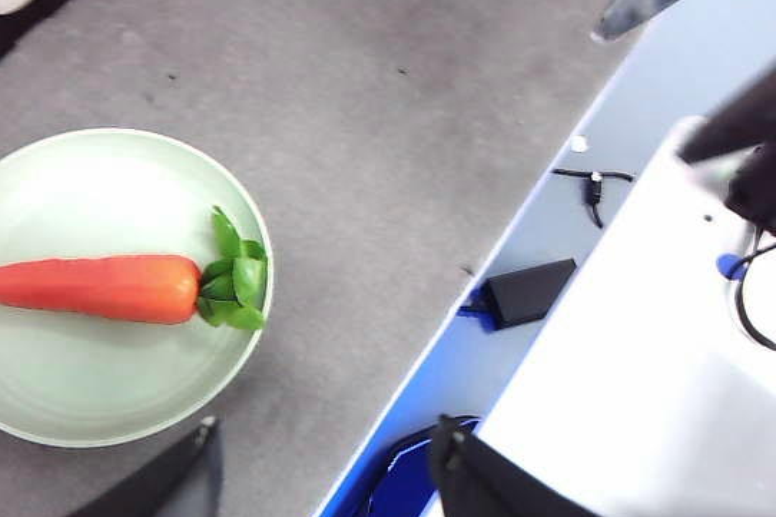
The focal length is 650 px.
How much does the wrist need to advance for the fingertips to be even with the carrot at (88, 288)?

Along the gripper's pointing direction, the carrot at (88, 288) lies ahead of the fingertips by 23.7 cm.

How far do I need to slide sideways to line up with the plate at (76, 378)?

The lateral move that lines the hand up with the plate at (76, 378) is 14.7 cm to the left.

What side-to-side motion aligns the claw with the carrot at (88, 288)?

To line the gripper up with the carrot at (88, 288), it needs to move 13.7 cm to the left.

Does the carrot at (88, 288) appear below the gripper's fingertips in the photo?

No.

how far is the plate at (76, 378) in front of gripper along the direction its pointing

To be level with the plate at (76, 378), the gripper must still advance 22.8 cm.

